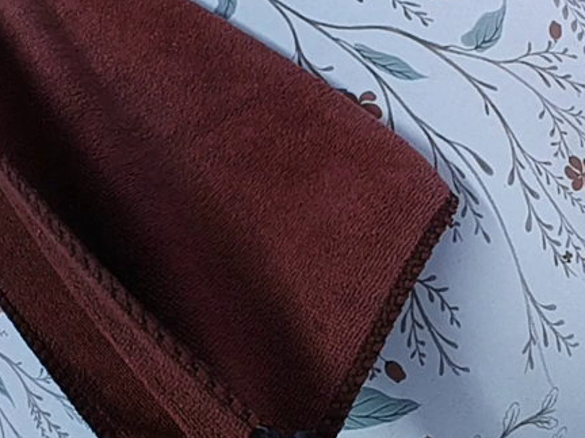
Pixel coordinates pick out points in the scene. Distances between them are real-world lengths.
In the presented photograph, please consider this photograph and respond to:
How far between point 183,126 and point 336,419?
0.365 ft

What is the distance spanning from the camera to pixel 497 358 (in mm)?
146

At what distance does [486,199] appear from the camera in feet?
0.510

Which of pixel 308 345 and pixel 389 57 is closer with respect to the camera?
pixel 308 345

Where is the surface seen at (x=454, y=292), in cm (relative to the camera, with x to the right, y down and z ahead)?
(5.6, 2.5, 15.1)

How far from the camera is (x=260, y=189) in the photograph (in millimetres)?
154

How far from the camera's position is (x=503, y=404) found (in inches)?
5.65

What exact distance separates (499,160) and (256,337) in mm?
106

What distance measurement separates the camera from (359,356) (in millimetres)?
133

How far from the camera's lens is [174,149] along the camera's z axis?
0.522ft

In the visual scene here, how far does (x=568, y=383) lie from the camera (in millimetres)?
142

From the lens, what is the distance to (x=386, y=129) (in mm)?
155

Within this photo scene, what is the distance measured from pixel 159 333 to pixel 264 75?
9.7 cm

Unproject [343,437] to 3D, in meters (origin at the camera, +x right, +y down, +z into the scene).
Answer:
(0.018, 0.075, 0.147)

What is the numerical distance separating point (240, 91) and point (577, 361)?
0.160 m

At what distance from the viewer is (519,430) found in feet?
0.463

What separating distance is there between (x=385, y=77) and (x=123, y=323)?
12.7cm

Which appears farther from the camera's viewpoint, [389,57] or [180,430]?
[389,57]

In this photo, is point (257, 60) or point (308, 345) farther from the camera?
point (257, 60)

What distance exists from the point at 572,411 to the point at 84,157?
0.677 feet

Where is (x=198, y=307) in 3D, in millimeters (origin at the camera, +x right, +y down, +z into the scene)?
(-31, 29, 146)
